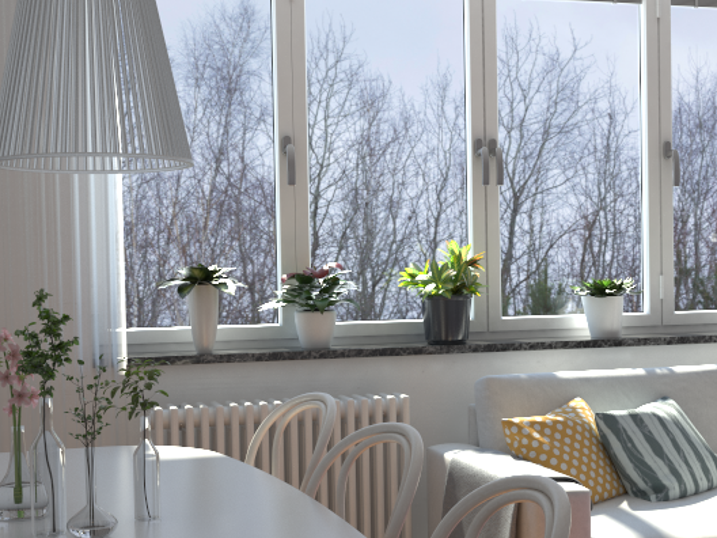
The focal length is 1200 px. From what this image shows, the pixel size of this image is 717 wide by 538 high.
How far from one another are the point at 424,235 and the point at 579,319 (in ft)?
2.36

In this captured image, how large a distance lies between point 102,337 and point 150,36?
2.40m

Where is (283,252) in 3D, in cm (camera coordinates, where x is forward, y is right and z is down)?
(445, -28, -6)

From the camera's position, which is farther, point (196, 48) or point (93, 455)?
point (196, 48)

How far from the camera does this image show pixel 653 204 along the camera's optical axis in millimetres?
4860

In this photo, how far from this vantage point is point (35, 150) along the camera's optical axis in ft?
5.34

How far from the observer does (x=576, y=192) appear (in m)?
4.81

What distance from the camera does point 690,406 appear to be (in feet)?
13.9

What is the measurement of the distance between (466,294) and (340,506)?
215 cm

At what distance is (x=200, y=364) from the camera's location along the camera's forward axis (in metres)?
4.15

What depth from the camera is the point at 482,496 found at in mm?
1768

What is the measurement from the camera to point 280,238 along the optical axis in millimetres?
4450

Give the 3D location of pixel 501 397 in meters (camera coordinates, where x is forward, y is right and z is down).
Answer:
(4.08, 0.49, 0.44)

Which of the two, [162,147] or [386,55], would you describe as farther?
[386,55]

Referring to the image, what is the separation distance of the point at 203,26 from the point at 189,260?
85 cm

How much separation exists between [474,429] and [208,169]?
1.35 metres

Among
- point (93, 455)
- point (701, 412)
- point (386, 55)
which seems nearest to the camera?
point (93, 455)

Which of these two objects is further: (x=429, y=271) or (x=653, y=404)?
(x=429, y=271)

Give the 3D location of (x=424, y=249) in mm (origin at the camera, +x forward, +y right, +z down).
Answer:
(4640, 254, -75)

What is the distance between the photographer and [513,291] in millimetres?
4737

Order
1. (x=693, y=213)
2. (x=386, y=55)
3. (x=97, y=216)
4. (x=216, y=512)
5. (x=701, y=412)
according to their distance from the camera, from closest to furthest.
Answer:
(x=216, y=512) < (x=97, y=216) < (x=701, y=412) < (x=386, y=55) < (x=693, y=213)

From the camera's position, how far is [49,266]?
3.94 m

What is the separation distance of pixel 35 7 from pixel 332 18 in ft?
9.66
